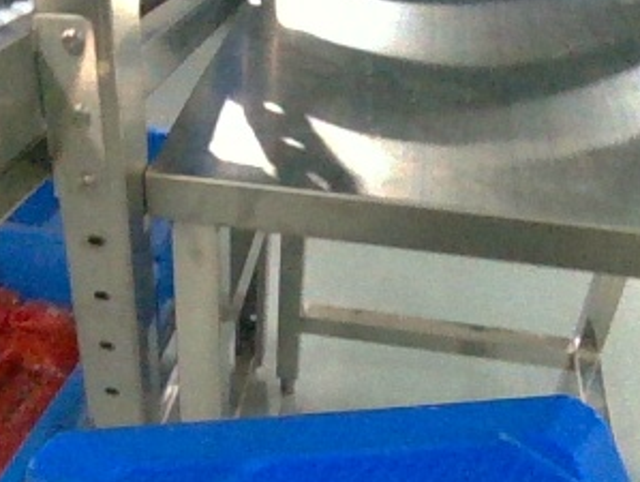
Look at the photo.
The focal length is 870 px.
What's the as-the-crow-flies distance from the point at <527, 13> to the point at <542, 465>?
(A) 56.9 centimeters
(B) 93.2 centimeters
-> B
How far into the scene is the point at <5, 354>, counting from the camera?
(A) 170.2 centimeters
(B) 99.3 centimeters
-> B
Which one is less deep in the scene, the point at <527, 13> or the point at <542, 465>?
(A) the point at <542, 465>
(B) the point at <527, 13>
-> A
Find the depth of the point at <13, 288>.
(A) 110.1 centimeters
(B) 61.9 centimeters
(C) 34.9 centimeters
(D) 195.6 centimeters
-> A
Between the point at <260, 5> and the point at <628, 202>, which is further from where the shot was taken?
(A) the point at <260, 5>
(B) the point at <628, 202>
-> A
